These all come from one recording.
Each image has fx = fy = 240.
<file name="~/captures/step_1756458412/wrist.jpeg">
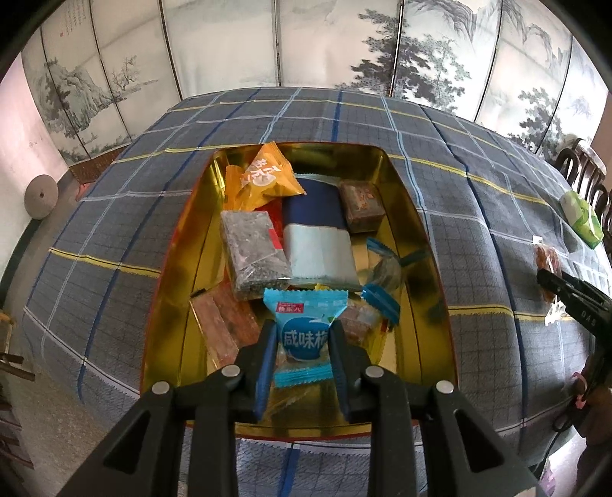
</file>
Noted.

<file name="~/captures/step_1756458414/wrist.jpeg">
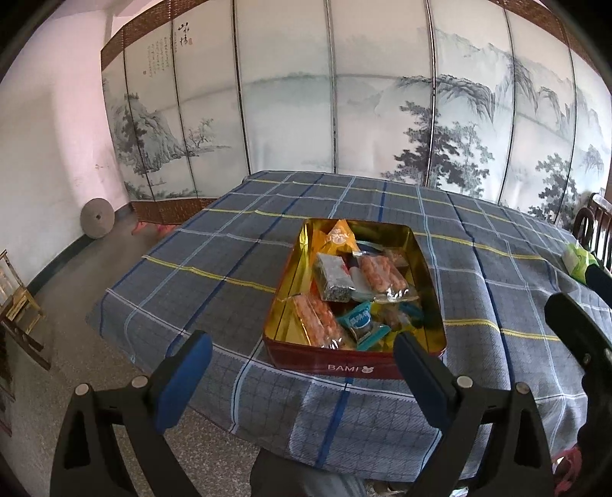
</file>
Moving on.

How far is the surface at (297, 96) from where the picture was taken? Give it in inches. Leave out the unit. 38.4
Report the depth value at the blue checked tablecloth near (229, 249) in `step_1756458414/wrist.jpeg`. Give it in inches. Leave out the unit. 16.2
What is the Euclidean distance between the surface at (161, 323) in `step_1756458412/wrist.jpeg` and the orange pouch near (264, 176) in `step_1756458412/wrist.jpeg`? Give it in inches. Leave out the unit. 5.4
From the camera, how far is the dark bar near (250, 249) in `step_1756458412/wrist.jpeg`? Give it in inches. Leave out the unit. 5.8
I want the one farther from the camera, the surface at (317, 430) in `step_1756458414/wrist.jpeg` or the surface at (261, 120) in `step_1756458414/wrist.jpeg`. surface at (261, 120) in `step_1756458414/wrist.jpeg`
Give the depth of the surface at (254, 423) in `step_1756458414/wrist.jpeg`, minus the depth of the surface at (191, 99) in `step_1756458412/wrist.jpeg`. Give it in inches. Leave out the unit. -11.6
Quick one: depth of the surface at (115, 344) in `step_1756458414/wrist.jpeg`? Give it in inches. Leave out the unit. 11.1
